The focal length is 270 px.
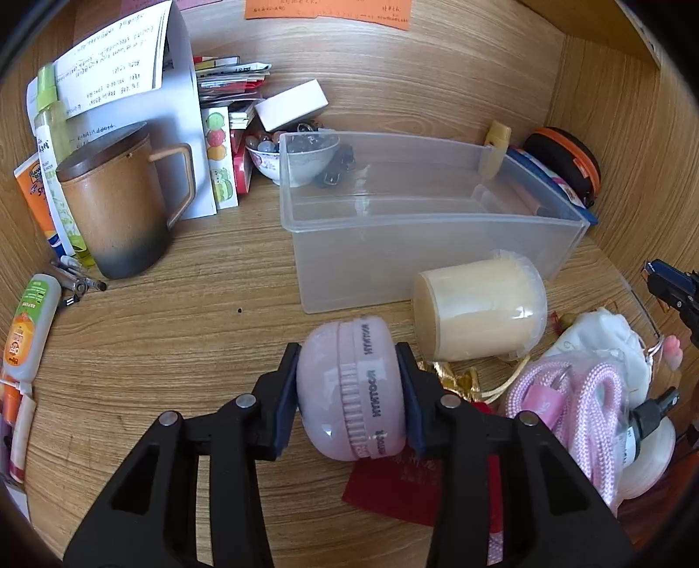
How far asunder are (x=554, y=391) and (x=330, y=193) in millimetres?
272

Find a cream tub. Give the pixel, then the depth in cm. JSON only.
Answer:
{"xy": [479, 308], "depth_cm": 12.2}

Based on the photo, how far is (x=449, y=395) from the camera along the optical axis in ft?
0.254

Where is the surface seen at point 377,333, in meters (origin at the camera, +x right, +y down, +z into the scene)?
(0.010, 0.019, 0.100)

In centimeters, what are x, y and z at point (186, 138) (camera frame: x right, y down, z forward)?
(-14.5, -12.8, 17.9)

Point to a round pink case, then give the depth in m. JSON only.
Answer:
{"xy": [350, 389], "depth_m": 0.084}

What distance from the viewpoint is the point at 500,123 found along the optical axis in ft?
1.064

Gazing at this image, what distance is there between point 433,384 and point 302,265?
0.292 ft

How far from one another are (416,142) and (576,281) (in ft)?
0.809

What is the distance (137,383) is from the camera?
0.121 m

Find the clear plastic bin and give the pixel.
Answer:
(437, 258)

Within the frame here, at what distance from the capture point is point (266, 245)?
0.721 feet

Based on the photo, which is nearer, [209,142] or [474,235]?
[474,235]

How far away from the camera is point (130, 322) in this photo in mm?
149

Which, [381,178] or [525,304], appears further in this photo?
[381,178]

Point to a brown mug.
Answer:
(122,201)

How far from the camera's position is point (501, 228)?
150 mm

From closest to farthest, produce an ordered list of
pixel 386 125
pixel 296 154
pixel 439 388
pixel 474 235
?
pixel 439 388 → pixel 474 235 → pixel 296 154 → pixel 386 125

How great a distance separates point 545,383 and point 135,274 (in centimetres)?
30.2

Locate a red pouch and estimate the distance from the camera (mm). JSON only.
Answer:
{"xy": [415, 485], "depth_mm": 91}

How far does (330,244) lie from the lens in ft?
0.434

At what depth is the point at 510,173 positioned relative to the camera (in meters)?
0.255
